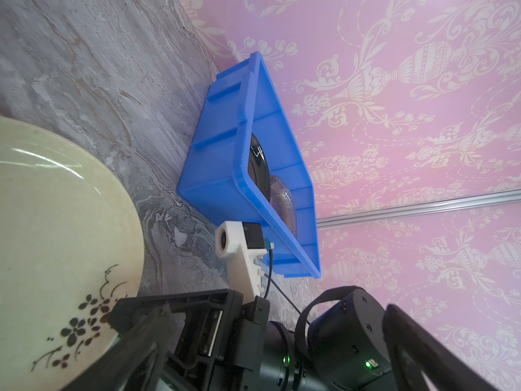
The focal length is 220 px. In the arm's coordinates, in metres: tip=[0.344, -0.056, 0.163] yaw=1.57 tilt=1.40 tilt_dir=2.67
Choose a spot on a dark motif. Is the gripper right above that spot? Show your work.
Dark motif: pixel (82, 327)
Going straight down, the gripper lands at: (60, 329)
Error right in the image ≈ 0.011 m
Error up in the image ≈ 0.001 m
Image right, in the arm's axes = (cos(yaw), sin(yaw)) = (cos(1.57), sin(1.57)) = (0.001, 1.000)
Image up, in the arm's axes = (-sin(yaw), cos(yaw)) = (-1.000, 0.001)
Move = error right * image right + error up * image up = 0.011 * (0.001, 1.000) + 0.001 * (-1.000, 0.001) = (-0.001, 0.011) m
New position = tip + move = (0.344, -0.056) + (-0.001, 0.011) = (0.343, -0.045) m
Distance to move = sqrt((-0.001)^2 + 0.011^2) = 0.011 m
Lined up (within 0.02 m)? 0.011 < 0.02, so yes
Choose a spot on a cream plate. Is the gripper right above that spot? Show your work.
Cream plate: pixel (56, 249)
Going straight down, the gripper lands at: (60, 329)
Error right in the image ≈ -0.022 m
Error up in the image ≈ 0.041 m
Image right, in the arm's axes = (cos(yaw), sin(yaw)) = (cos(1.57), sin(1.57)) = (0.001, 1.000)
Image up, in the arm's axes = (-sin(yaw), cos(yaw)) = (-1.000, 0.001)
Move = error right * image right + error up * image up = -0.022 * (0.001, 1.000) + 0.041 * (-1.000, 0.001) = (-0.041, -0.022) m
New position = tip + move = (0.344, -0.056) + (-0.041, -0.022) = (0.303, -0.078) m
Distance to move = sqrt((-0.041)^2 + (-0.022)^2) = 0.047 m
Lined up (within 0.02 m)? 0.047 >= 0.02, so no
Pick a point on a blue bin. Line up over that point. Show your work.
Blue bin: pixel (217, 188)
Going straight down, the gripper lands at: (60, 329)
Error right in the image ≈ 0.055 m
Error up in the image ≈ 0.125 m
Image right, in the arm's axes = (cos(yaw), sin(yaw)) = (cos(1.57), sin(1.57)) = (0.001, 1.000)
Image up, in the arm's axes = (-sin(yaw), cos(yaw)) = (-1.000, 0.001)
Move = error right * image right + error up * image up = 0.055 * (0.001, 1.000) + 0.125 * (-1.000, 0.001) = (-0.125, 0.055) m
New position = tip + move = (0.344, -0.056) + (-0.125, 0.055) = (0.219, -0.001) m
Distance to move = sqrt((-0.125)^2 + 0.055^2) = 0.137 m
Already lined up (within 0.02 m)? 0.137 >= 0.02, so no
